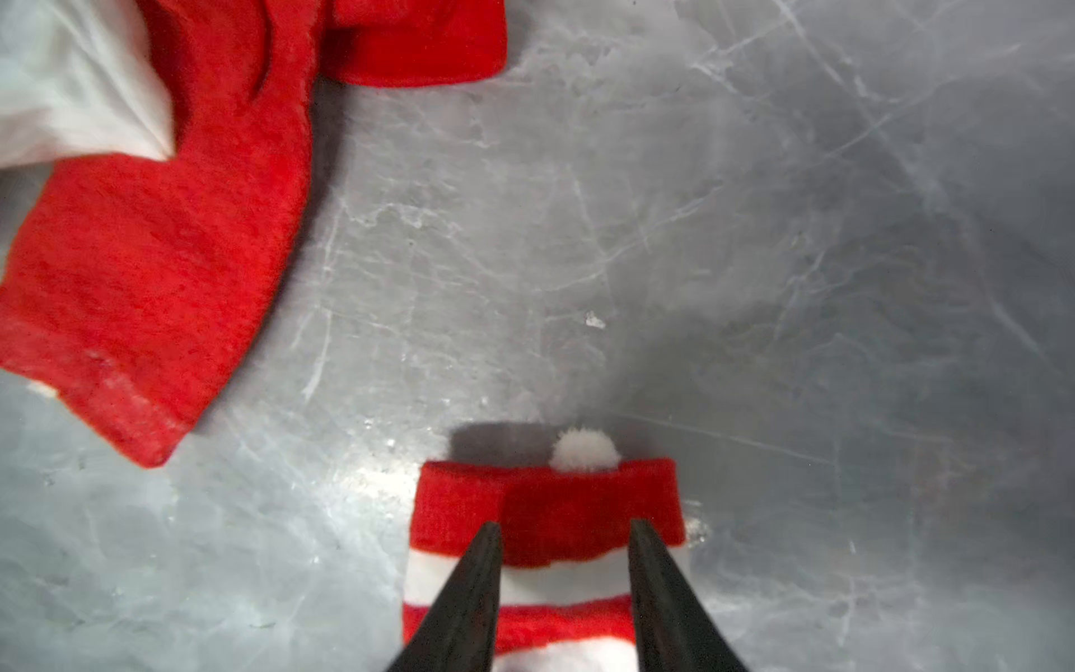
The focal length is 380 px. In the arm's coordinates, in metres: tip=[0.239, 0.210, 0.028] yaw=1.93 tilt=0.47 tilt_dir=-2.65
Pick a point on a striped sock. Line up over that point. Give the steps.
Striped sock: pixel (547, 494)
Where the gripper would land: (558, 529)
Gap right in the image: about -0.003 m
Gap up in the image: about 0.007 m
Image right, in the arm's axes = (cos(yaw), sin(yaw)) = (cos(1.93), sin(1.93)) = (-0.352, 0.936)
Image up, in the arm's axes = (-sin(yaw), cos(yaw)) = (-0.936, -0.352)
Move = gap right * image right + gap up * image up = -0.003 * (-0.352, 0.936) + 0.007 * (-0.936, -0.352) = (-0.005, -0.005) m
New position = tip + move = (0.239, 0.210) + (-0.005, -0.005) = (0.234, 0.205) m
Distance to move = sqrt((-0.005)^2 + (-0.005)^2) = 0.007 m
Lined up already (within 0.02 m)? 0.007 < 0.02, so yes
